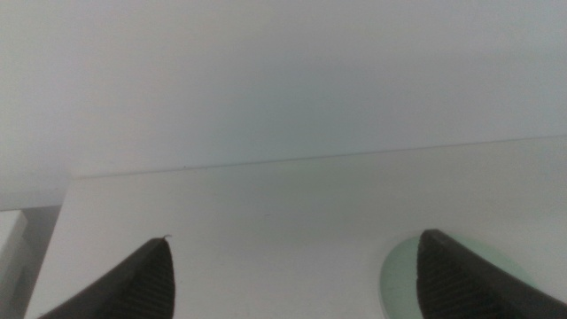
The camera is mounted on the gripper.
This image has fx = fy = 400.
distance from camera to point (0, 73)? Round it. Answer: 0.51 metres
What's the depth to point (111, 280)? Round it. Answer: 0.09 metres
Point (325, 299) vs point (122, 143), which is nearer the lens? Answer: point (325, 299)
Now find how far point (279, 151) is from point (111, 280). Round it. Answer: 0.57 metres
Measure how far point (122, 143) and point (325, 299) are from each other. Round it. Answer: 0.37 metres
distance from point (0, 73) to point (394, 81)? Round it. Answer: 0.54 metres
Report the depth value at point (394, 81). Round it. Answer: 0.61 metres
